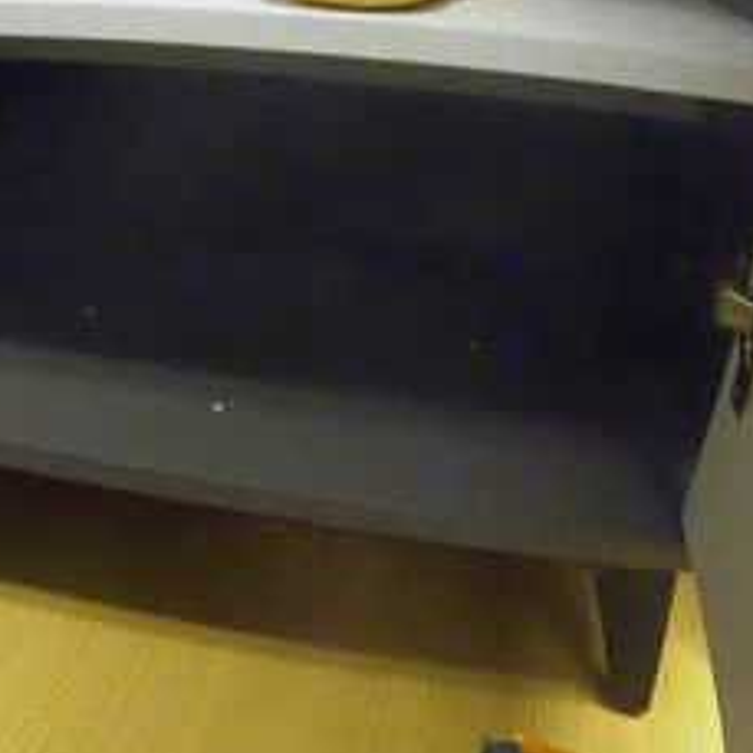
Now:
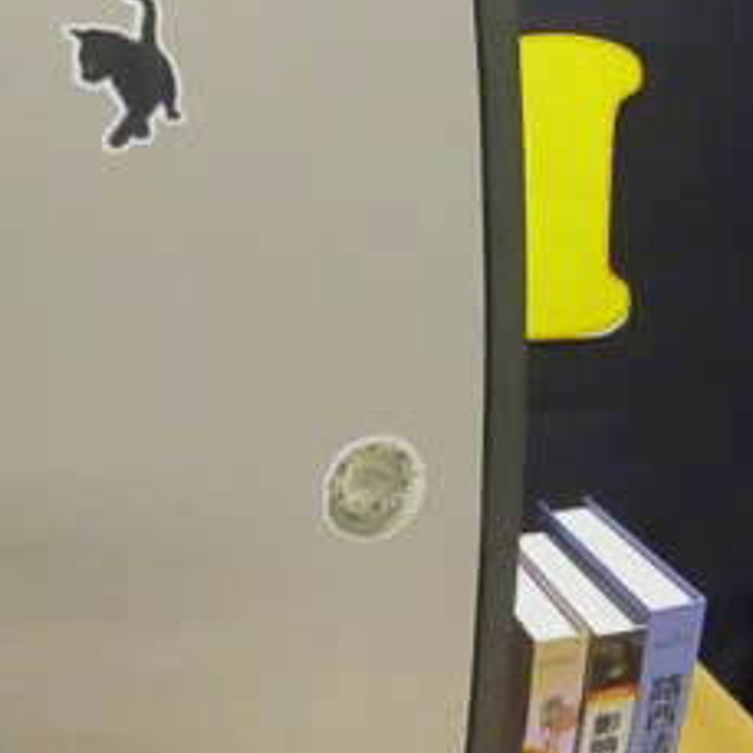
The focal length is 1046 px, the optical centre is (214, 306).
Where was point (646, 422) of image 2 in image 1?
out of view
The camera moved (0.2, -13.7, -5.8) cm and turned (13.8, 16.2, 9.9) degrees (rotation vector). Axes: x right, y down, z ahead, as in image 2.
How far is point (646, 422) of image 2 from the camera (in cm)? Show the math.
Match in image 1: out of view, so can't triangulate
Estimated depth ≈ 98.2 cm
